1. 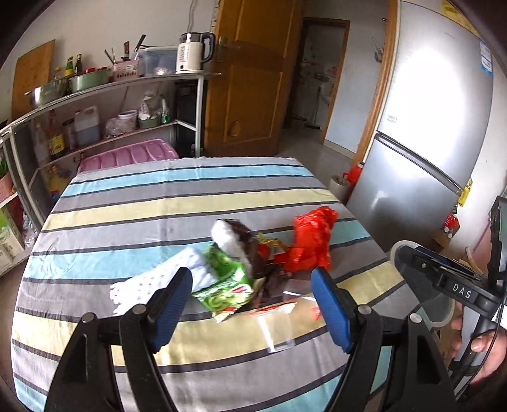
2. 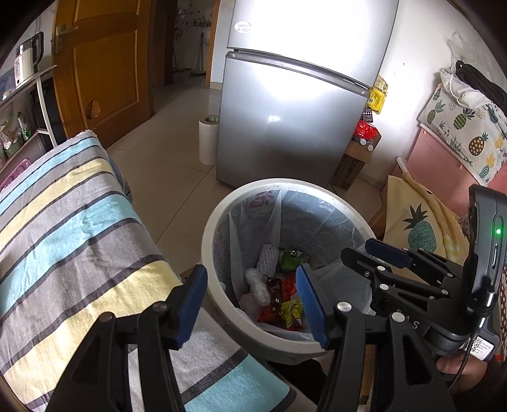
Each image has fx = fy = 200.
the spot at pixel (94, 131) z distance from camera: 84.7 centimeters
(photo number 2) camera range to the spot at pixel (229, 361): 10.5 centimeters
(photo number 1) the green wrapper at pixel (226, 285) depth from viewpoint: 15.3 centimeters
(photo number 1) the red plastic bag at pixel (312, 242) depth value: 21.4 centimeters
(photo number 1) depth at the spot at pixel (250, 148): 150.7 centimeters
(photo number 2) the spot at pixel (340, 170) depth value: 98.4 centimeters
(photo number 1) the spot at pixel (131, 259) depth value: 20.4 centimeters
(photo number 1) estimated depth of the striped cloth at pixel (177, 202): 29.8 centimeters
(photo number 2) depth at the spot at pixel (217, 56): 170.6 centimeters
